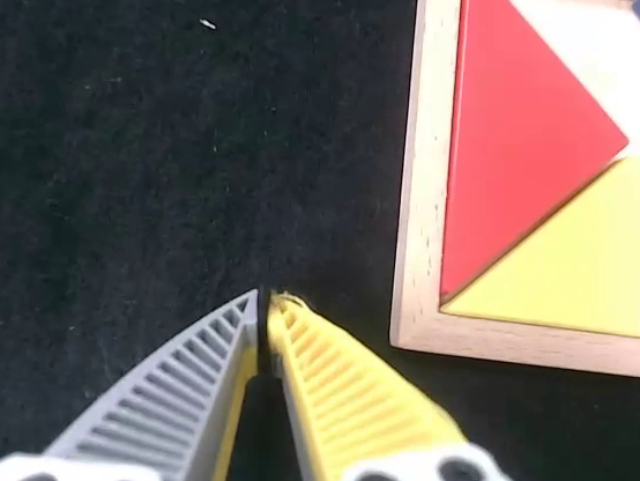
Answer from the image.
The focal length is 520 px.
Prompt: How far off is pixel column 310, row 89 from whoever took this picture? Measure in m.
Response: 0.14 m

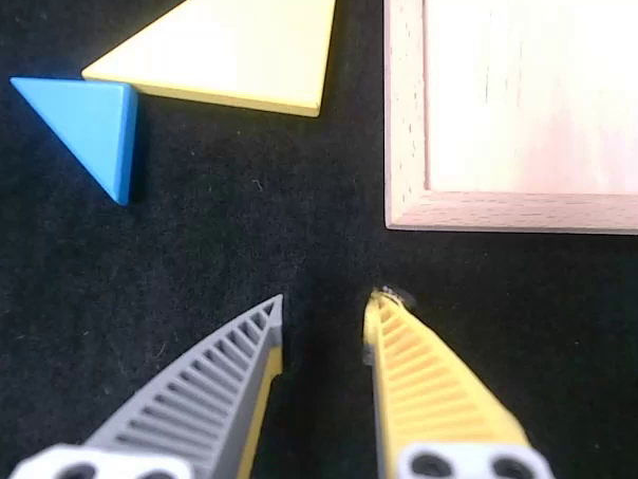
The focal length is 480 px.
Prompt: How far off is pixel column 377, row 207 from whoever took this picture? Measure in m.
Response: 0.14 m

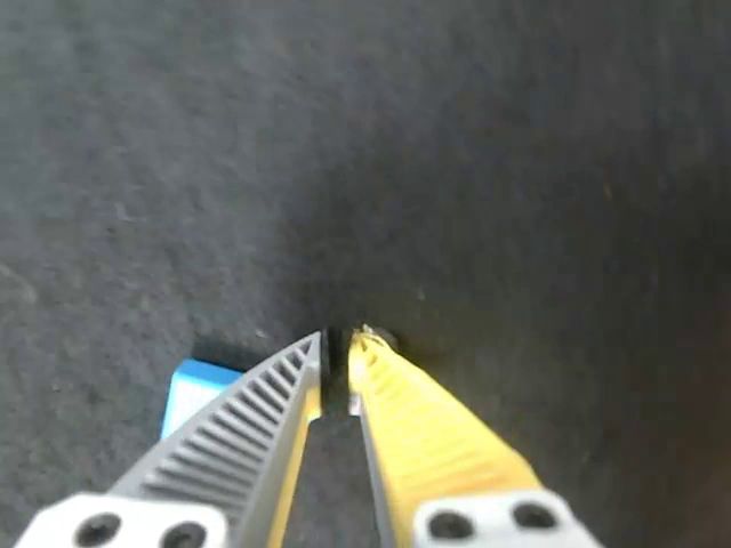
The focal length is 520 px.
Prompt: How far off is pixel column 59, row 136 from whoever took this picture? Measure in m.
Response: 0.09 m

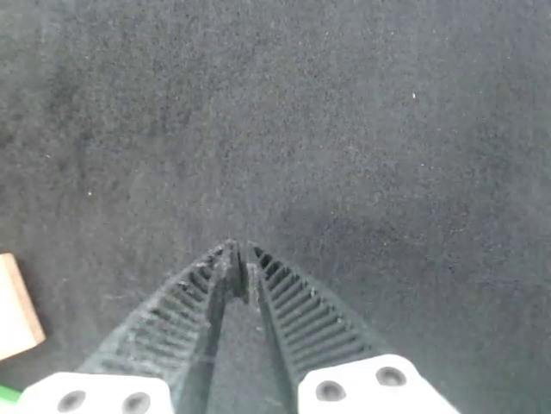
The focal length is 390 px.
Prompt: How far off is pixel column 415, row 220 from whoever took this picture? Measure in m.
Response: 0.17 m

